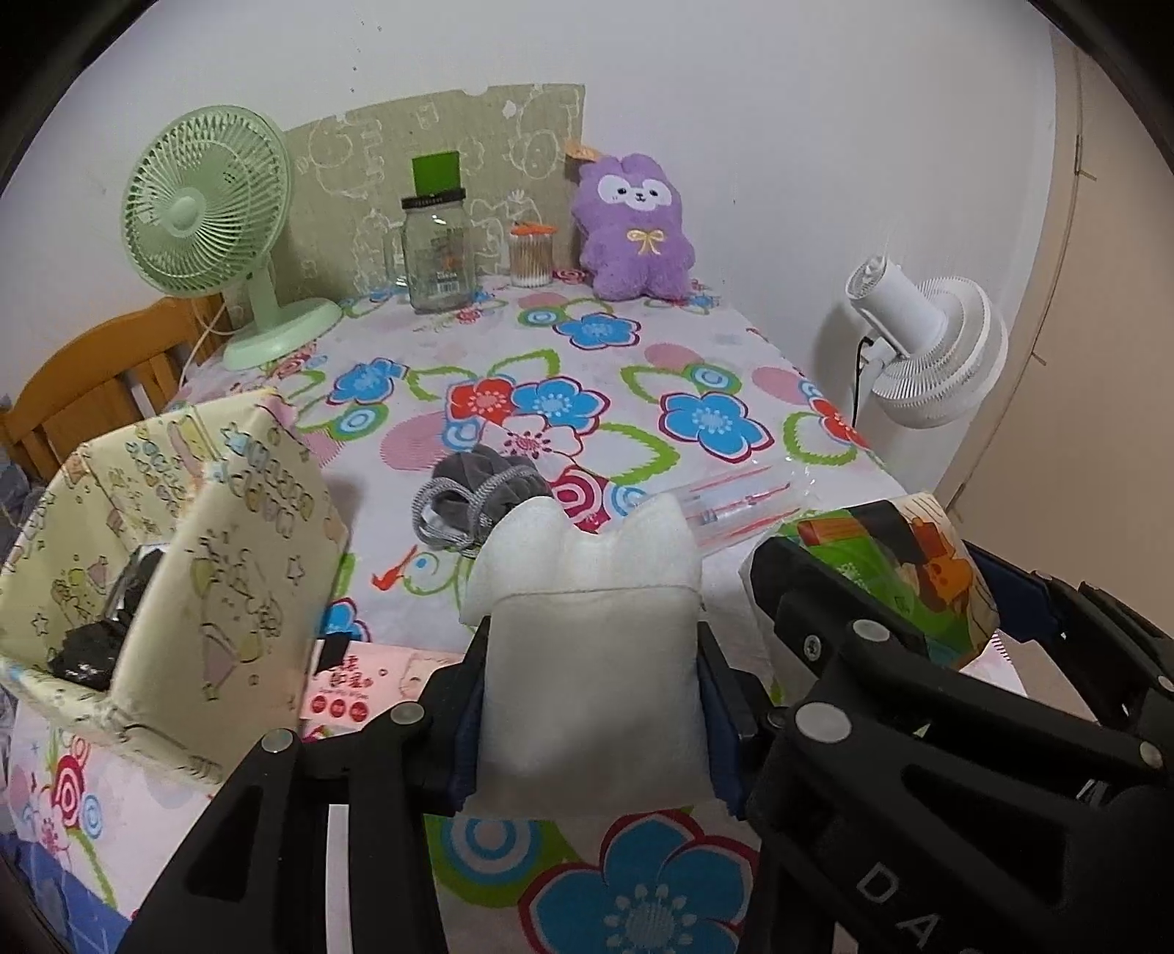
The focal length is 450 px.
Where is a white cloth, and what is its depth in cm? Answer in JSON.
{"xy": [593, 723], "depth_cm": 8.5}
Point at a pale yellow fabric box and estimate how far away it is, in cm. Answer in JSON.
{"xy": [218, 478], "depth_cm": 11.6}
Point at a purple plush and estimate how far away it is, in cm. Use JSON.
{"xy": [625, 207], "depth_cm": 43.4}
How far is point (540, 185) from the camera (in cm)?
48.6
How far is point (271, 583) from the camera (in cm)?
14.2
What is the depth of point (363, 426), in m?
0.299
